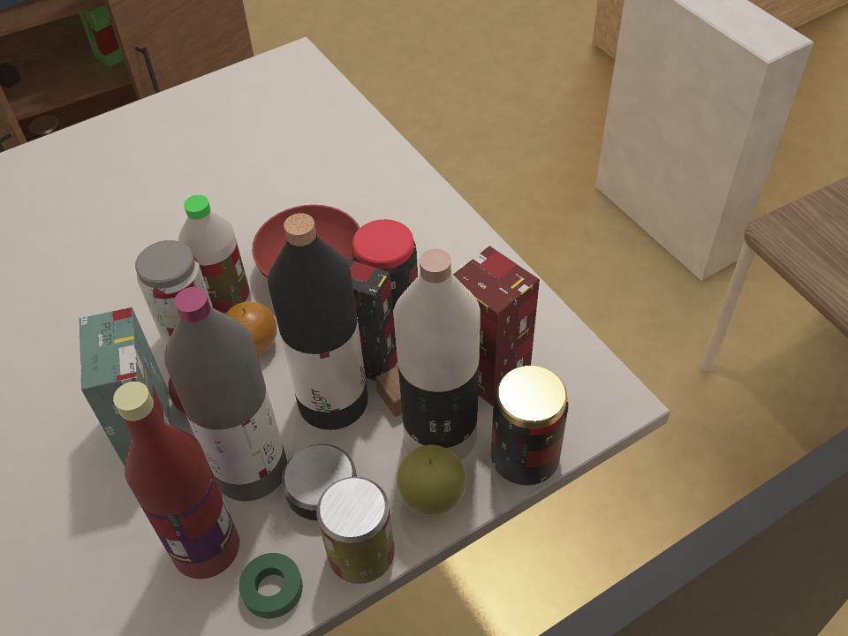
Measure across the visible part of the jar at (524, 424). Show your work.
Physical size ≈ 7.7 cm
Endpoints: (493, 419), (563, 431)
Size in pixels = √((563 - 493)² + (431 - 419)²) = 71 px
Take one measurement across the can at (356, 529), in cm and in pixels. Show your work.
Physical size ≈ 7.1 cm
Endpoints: (322, 538), (391, 521)
Size in pixels = √((391 - 322)² + (538 - 521)²) = 71 px
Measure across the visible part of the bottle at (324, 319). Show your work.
Physical size ≈ 8.4 cm
Endpoints: (278, 327), (356, 314)
Size in pixels = √((356 - 278)² + (327 - 314)²) = 79 px
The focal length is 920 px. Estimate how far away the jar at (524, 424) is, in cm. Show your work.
Distance = focal length · physical size / size in pixels = 920 · 7.7 / 71 = 99.8 cm
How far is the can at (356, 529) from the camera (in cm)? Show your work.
Distance = focal length · physical size / size in pixels = 920 · 7.1 / 71 = 92.0 cm
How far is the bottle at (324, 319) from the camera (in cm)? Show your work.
Distance = focal length · physical size / size in pixels = 920 · 8.4 / 79 = 97.8 cm
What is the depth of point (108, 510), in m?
1.061
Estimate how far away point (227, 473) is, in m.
1.015
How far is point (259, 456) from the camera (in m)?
1.004
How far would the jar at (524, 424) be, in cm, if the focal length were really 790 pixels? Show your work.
Distance = focal length · physical size / size in pixels = 790 · 7.7 / 71 = 85.7 cm
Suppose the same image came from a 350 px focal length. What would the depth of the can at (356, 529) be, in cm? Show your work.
Distance = focal length · physical size / size in pixels = 350 · 7.1 / 71 = 35.0 cm
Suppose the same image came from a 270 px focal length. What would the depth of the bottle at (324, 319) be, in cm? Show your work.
Distance = focal length · physical size / size in pixels = 270 · 8.4 / 79 = 28.7 cm
